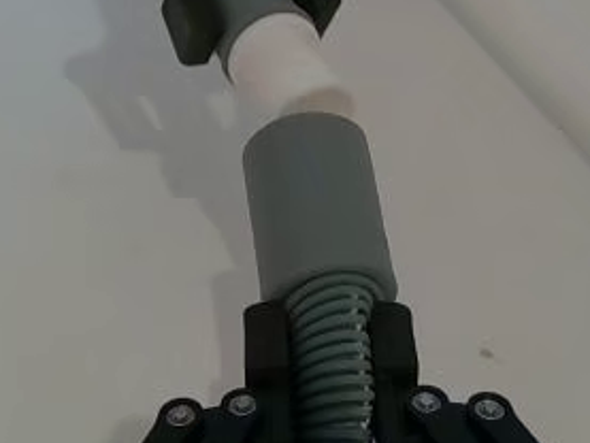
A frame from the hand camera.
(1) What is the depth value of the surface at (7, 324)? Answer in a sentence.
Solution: The distance between the lens and the surface at (7, 324) is 26.1 cm.
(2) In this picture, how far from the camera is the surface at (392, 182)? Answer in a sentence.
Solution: The z-distance from the camera to the surface at (392, 182) is 36.1 cm.
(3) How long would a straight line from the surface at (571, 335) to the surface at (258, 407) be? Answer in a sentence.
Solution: The distance of the surface at (571, 335) from the surface at (258, 407) is about 21.7 cm.
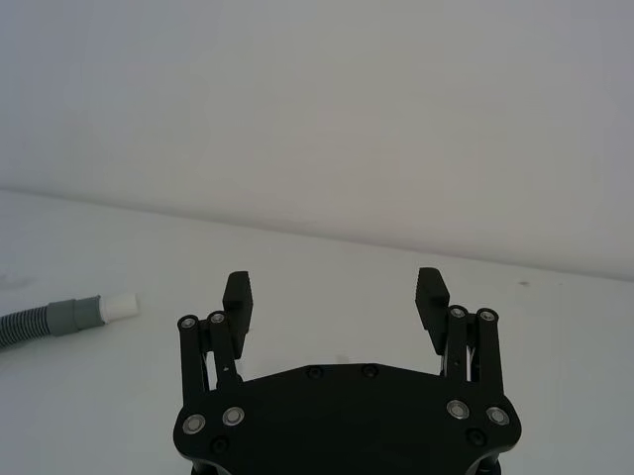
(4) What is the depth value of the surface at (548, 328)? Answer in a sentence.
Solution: The distance between the lens and the surface at (548, 328) is 33.0 cm.
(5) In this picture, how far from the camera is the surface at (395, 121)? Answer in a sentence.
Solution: The z-distance from the camera to the surface at (395, 121) is 36.7 cm.
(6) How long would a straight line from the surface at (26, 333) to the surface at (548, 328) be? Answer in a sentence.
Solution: The distance of the surface at (26, 333) from the surface at (548, 328) is about 41.3 cm.
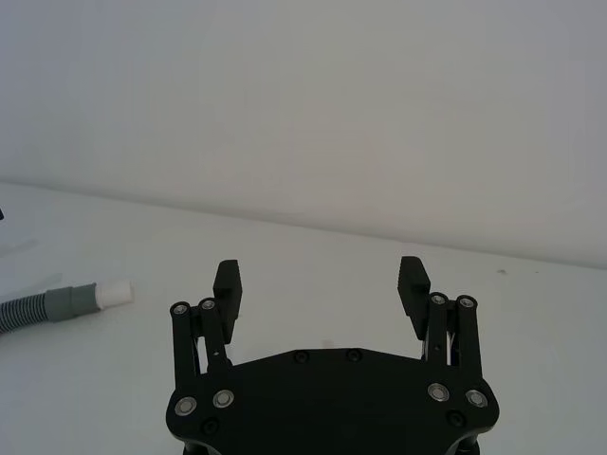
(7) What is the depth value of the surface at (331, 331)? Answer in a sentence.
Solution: The distance between the lens and the surface at (331, 331) is 30.3 cm.
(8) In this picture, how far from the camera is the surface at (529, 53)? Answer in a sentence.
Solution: The z-distance from the camera to the surface at (529, 53) is 32.1 cm.
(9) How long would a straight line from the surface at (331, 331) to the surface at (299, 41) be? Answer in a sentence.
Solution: The distance of the surface at (331, 331) from the surface at (299, 41) is about 26.4 cm.
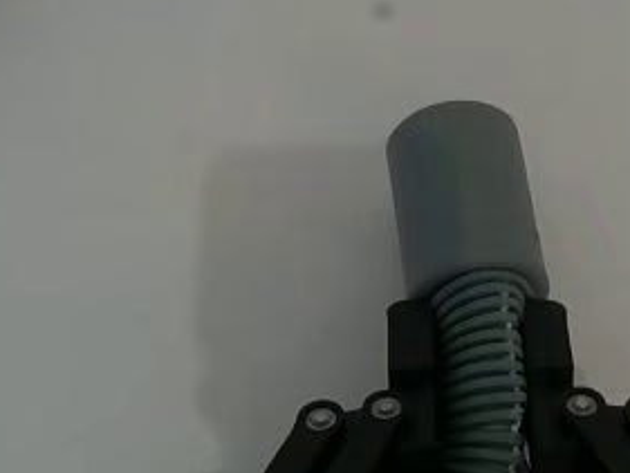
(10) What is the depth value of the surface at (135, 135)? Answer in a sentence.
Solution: The distance between the lens and the surface at (135, 135) is 20.1 cm.
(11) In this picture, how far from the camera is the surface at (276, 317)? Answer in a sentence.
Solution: The z-distance from the camera to the surface at (276, 317) is 17.8 cm.
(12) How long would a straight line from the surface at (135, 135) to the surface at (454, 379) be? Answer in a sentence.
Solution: The distance of the surface at (135, 135) from the surface at (454, 379) is about 9.1 cm.
